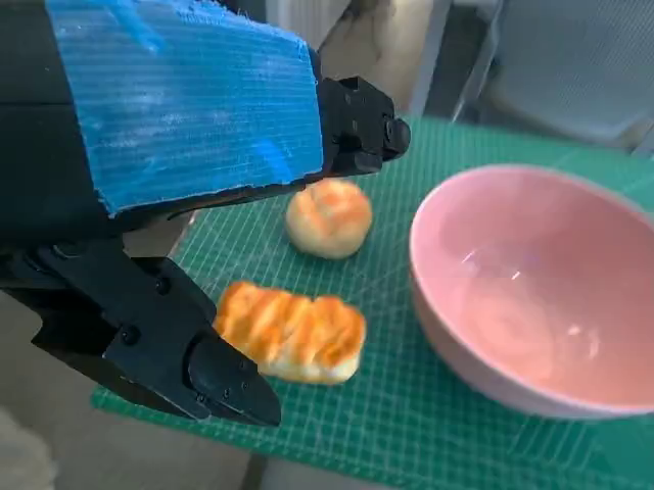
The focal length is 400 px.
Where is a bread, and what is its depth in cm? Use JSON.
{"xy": [300, 339], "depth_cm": 27.3}
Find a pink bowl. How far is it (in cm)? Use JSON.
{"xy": [532, 260], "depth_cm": 34.7}
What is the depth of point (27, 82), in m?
0.047
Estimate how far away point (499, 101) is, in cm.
109.8
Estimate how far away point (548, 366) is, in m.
0.297
